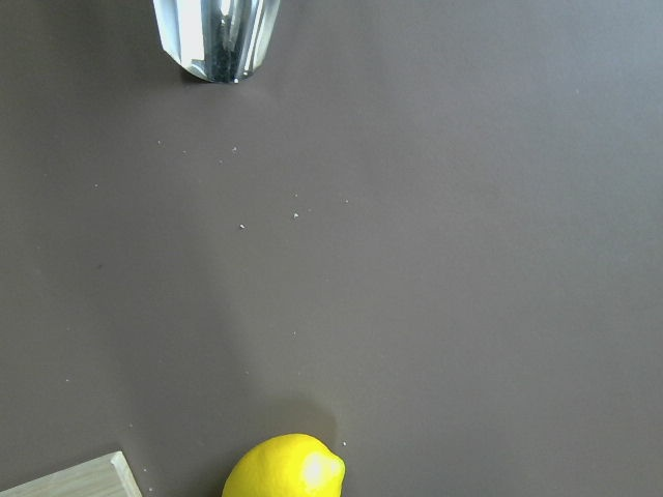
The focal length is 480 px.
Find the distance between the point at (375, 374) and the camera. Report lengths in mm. 363mm.
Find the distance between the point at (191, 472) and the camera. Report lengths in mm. 367mm.
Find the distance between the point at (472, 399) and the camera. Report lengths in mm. 368mm.
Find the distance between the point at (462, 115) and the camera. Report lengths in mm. 345mm.
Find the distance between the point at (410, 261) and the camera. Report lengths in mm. 355mm.
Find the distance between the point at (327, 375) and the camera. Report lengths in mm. 362mm.
